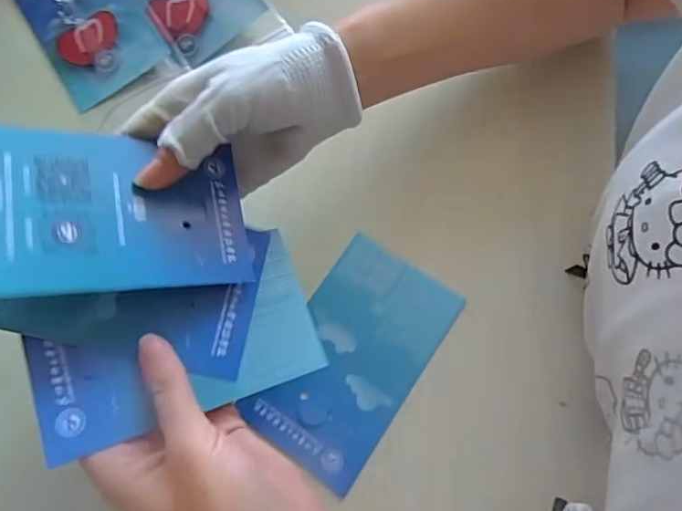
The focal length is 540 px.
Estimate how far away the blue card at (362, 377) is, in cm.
32.0
